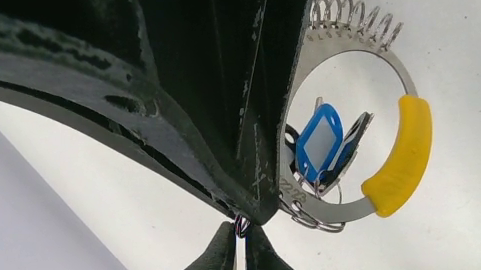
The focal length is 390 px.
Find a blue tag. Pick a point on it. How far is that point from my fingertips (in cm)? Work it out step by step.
Where the fingertips would meet: at (244, 229), depth ≈ 14.9 cm
Blue tag: at (318, 143), depth ≈ 17.5 cm
Ahead = object depth - fingertip depth = 17.5 - 14.9 = 2.6 cm
Right of the fingertips ≈ 3.3 cm
Down from the fingertips ≈ -3.5 cm
Total distance = √(ahead² + right² + down²) = √(2.6² + 3.3² + (-3.5)²) = 5.5 cm
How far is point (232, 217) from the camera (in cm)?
13.1
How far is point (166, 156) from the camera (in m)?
0.097
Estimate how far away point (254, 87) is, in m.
0.112
